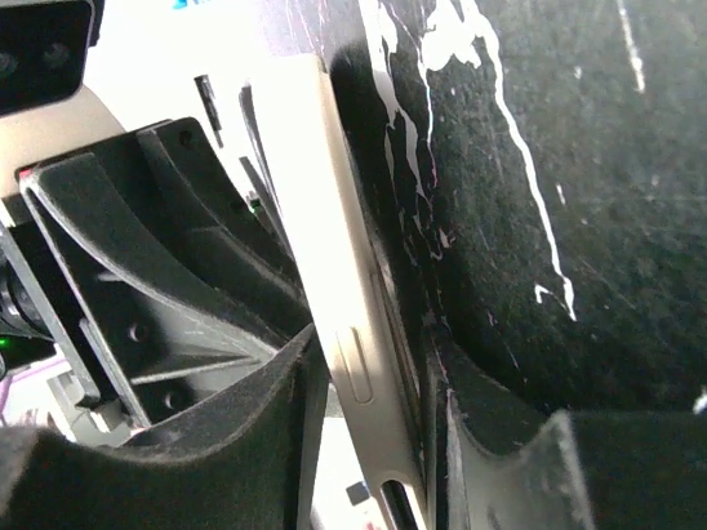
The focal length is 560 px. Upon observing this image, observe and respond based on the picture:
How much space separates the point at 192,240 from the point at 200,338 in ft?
0.118

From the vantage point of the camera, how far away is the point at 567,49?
0.201ft

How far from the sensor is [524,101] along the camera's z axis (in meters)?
0.073

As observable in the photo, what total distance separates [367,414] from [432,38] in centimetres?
7.5

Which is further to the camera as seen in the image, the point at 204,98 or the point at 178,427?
the point at 204,98

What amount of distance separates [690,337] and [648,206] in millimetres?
15

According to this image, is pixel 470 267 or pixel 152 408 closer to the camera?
pixel 470 267

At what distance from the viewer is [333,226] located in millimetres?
106

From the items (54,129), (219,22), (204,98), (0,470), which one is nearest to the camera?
(0,470)

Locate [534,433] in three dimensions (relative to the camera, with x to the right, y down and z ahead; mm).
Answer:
(25, 23, 75)

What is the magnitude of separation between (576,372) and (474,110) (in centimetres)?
4.4

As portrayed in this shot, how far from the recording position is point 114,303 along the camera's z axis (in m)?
0.196

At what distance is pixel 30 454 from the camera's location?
3.7cm

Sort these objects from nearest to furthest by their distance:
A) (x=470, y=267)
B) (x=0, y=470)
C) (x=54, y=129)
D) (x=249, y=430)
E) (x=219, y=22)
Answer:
(x=0, y=470)
(x=249, y=430)
(x=470, y=267)
(x=54, y=129)
(x=219, y=22)

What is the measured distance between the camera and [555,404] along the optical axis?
9.7cm

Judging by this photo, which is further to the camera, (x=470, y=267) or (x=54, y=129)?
(x=54, y=129)

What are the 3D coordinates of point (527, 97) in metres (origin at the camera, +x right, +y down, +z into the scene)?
(0.023, -0.022, 0.072)

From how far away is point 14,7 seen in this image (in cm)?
17.0

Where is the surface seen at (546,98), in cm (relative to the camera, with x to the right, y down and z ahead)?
(2.4, -2.1, 6.8)

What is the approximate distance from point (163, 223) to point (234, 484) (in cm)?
15.3

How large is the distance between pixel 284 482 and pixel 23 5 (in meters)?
0.159

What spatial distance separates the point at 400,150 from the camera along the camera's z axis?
126 millimetres

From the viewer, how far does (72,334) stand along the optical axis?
7.88 inches
